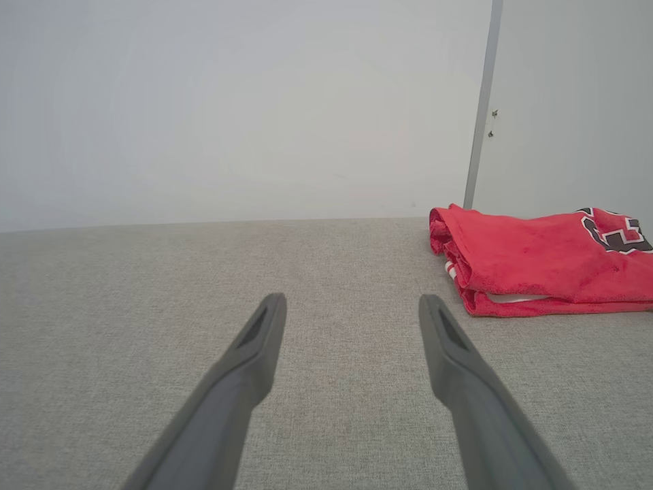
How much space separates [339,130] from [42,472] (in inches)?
21.87

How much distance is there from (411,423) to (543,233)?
9.27 inches

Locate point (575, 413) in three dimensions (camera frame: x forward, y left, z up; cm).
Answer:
(20.0, -15.8, -10.7)

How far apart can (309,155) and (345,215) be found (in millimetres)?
136

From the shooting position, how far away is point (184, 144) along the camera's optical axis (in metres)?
0.61

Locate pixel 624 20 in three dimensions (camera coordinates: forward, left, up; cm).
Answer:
(52.9, -51.8, 39.3)

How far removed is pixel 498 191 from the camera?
68.2 cm

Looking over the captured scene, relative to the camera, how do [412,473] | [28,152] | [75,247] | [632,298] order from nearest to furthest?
[412,473], [632,298], [75,247], [28,152]

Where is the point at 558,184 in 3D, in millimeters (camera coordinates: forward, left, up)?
(668, -483, 127)

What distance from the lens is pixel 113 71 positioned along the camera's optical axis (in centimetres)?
55.5

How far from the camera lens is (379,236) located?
0.41m

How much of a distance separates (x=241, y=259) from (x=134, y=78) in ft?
1.35

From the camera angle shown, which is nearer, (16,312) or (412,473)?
(412,473)

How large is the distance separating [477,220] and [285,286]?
0.21 meters

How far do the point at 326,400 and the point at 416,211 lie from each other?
0.51 m

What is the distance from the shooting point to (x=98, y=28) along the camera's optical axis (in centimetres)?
52.2

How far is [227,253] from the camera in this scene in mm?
388

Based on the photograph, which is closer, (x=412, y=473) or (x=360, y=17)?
(x=412, y=473)

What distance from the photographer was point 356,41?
52.9 centimetres

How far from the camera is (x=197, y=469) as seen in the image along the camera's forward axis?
6.2 cm

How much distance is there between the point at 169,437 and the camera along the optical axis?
6.4 cm

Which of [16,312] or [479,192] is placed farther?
[479,192]

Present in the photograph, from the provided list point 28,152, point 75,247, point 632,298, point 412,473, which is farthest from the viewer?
point 28,152
